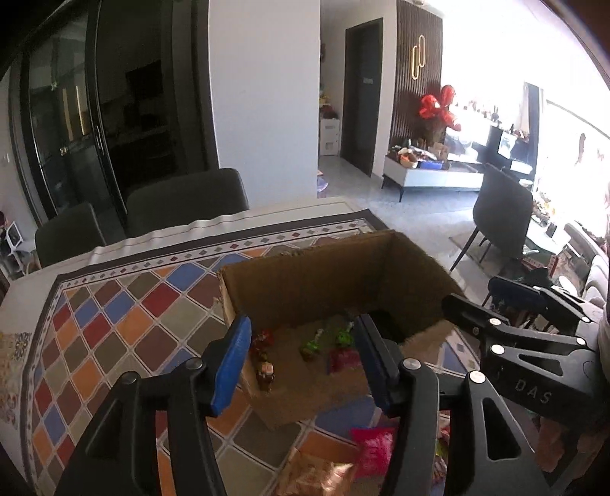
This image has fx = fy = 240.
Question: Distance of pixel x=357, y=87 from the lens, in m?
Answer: Roughly 2.559 meters.

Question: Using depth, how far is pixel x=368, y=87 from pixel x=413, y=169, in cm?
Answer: 138.0 centimeters

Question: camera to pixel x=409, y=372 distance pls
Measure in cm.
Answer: It's roughly 7.0 centimeters from the lens.

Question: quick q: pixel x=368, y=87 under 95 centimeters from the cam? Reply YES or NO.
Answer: NO

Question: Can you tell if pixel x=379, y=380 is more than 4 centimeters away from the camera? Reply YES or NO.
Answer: YES

